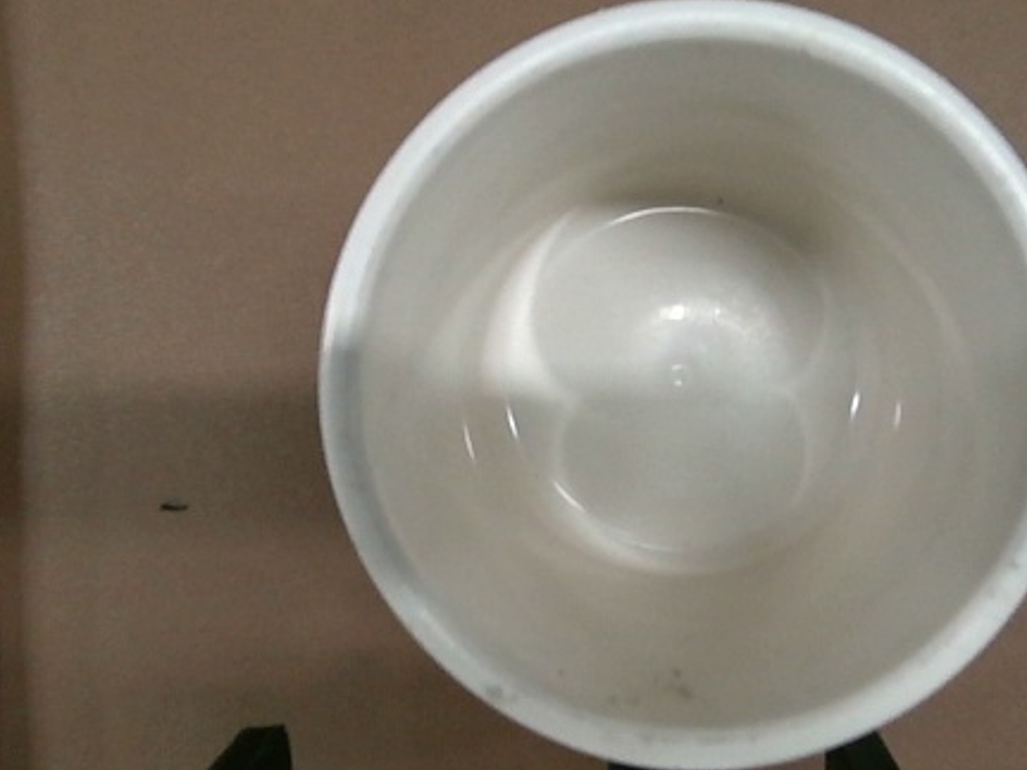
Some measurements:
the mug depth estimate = 19.7 cm.
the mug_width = 10.1 cm.
